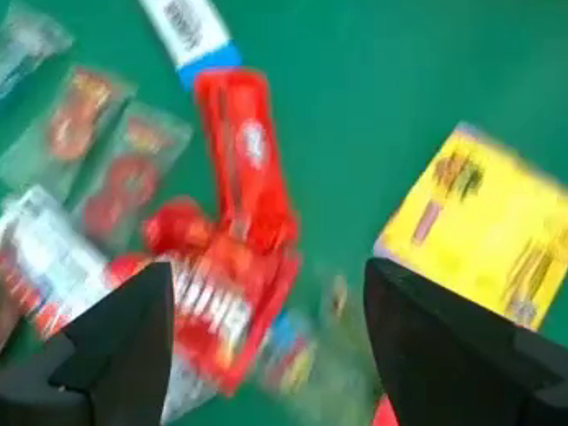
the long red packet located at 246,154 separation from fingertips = 5.8 inches
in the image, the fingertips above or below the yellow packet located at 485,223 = Below
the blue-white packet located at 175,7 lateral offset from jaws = Left: 1.2 inches
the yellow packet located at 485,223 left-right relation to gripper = Right
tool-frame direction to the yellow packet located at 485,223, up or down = Down
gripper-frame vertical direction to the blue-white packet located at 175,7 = Up
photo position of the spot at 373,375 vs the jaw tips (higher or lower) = Lower
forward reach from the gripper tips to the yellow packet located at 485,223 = 5.2 inches
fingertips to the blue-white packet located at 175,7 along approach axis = 8.1 inches
